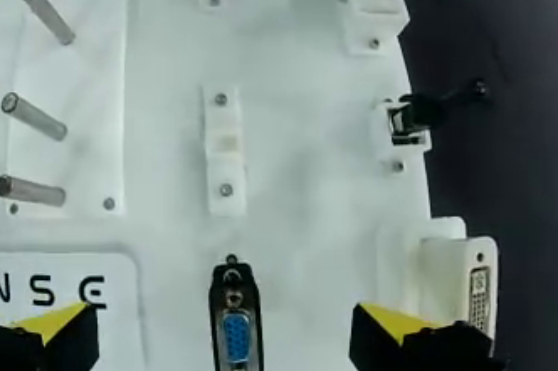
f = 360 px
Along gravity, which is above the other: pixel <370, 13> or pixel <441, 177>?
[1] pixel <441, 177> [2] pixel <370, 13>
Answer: [2]
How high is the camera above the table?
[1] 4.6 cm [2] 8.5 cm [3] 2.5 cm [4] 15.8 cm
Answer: [4]
